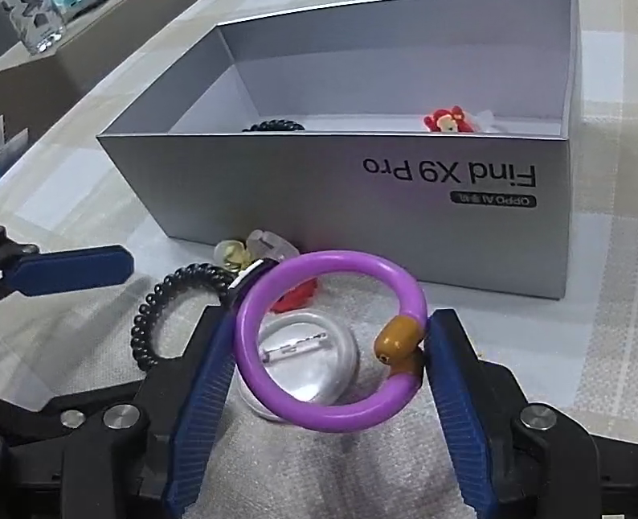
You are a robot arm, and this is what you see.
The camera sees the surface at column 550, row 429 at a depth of 76 millimeters.
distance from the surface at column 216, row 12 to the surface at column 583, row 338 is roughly 479 millimeters
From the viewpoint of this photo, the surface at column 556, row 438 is 74 millimeters away.
